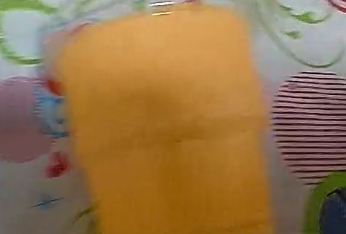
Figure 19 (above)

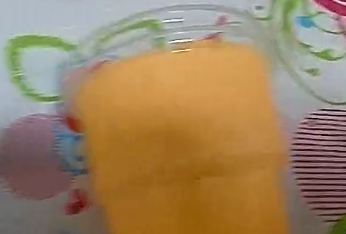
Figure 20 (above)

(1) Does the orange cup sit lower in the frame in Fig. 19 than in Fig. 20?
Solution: no
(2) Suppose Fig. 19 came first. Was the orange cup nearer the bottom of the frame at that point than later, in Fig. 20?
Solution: no
